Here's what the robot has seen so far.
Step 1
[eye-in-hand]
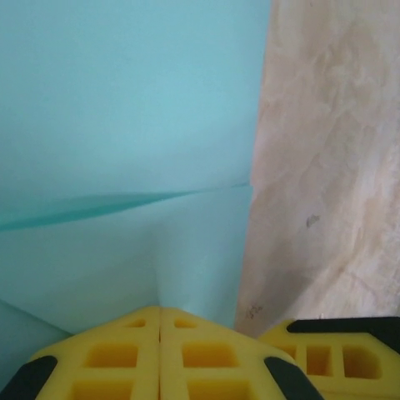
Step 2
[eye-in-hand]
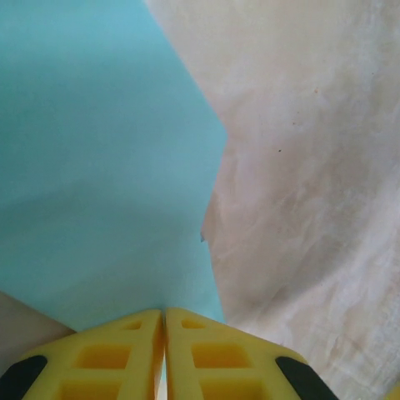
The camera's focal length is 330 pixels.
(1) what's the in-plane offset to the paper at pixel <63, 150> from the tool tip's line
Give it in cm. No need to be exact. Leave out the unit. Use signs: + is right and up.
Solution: [-2, 5]
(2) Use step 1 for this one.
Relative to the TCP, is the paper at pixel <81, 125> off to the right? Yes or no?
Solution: No.
